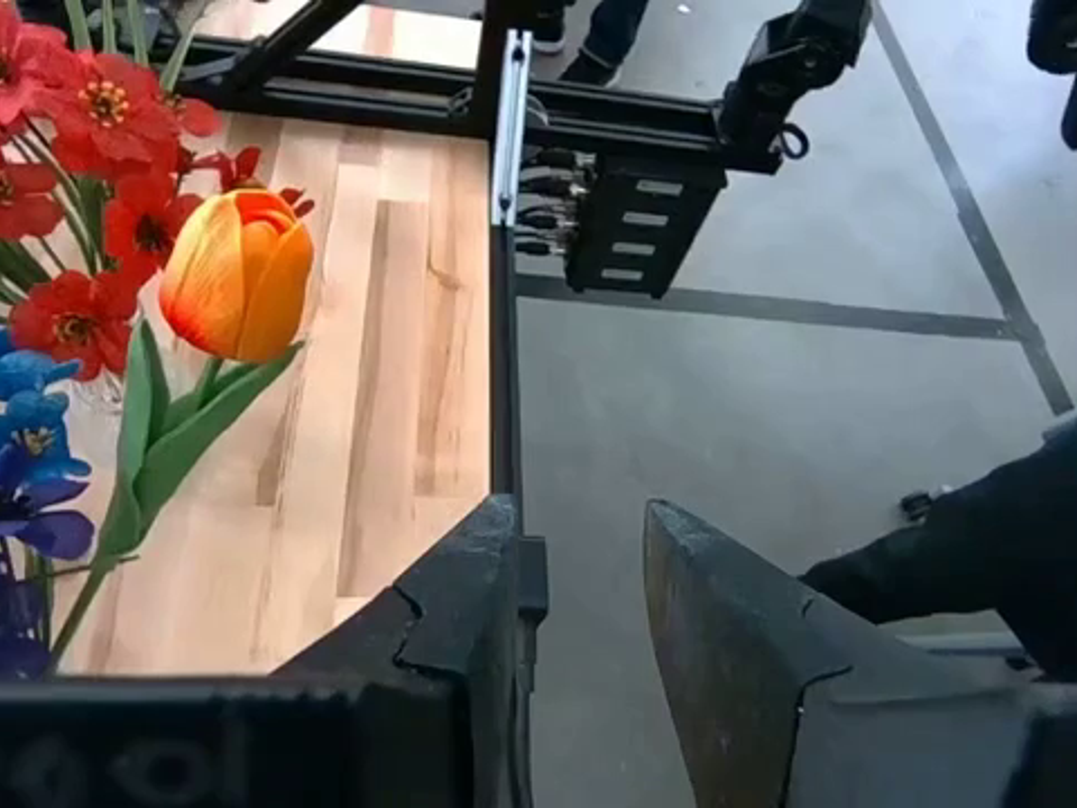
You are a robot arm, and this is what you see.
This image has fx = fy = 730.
Width of the orange tulip please. I need it in centimetres.
3.1

What is the depth value of the orange tulip? I need it in centimetres.
17.1

